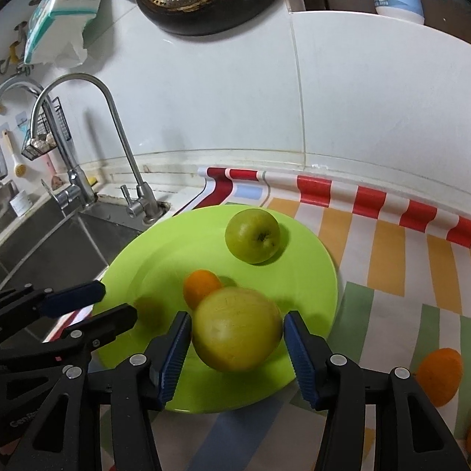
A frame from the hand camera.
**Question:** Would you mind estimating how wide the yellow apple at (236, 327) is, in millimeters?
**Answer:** 46 mm.

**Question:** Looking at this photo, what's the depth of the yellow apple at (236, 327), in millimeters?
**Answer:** 104 mm.

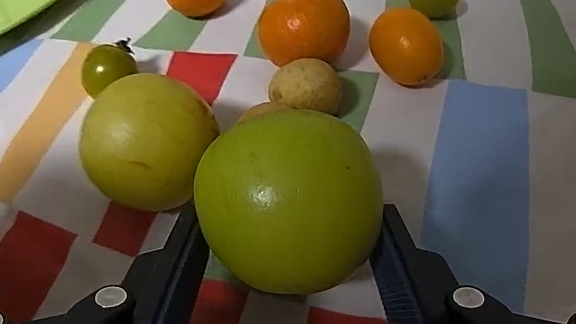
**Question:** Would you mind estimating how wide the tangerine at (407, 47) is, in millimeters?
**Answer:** 36 mm.

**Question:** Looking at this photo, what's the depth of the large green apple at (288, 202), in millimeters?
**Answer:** 91 mm.

